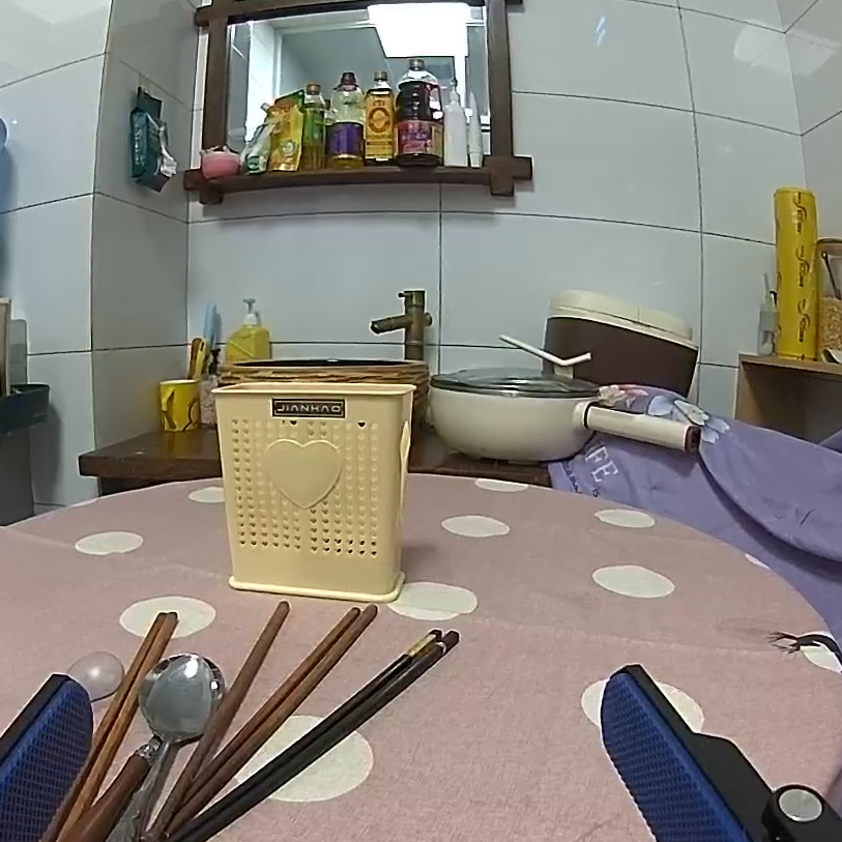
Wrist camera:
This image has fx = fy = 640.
Prompt: I'd like to know the width of the cream perforated utensil holder. No need to be exact. Answer in a sentence.
Response: The true width of the cream perforated utensil holder is 13cm.

Prompt: In this picture, how far from the camera is the spoon? No need to be exact. Answer in a sentence.
Response: Relative to the camera, the spoon sits at a depth of 30cm.

Prompt: Give the depth of the cream perforated utensil holder relative to the camera. No need to be exact. Answer in a sentence.
Response: The z-distance from the camera to the cream perforated utensil holder is 45cm.

Prompt: How far back from the lens is the white pan? No need to be exact. Answer in a sentence.
Response: The image puts the white pan at a depth of 93cm.

